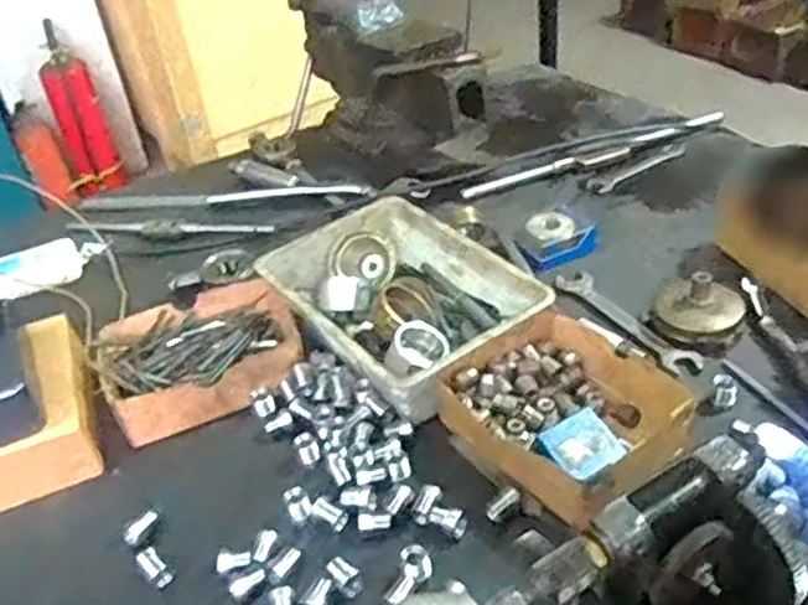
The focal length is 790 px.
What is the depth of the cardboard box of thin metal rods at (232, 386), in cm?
72.9
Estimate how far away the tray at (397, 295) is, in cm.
73.1
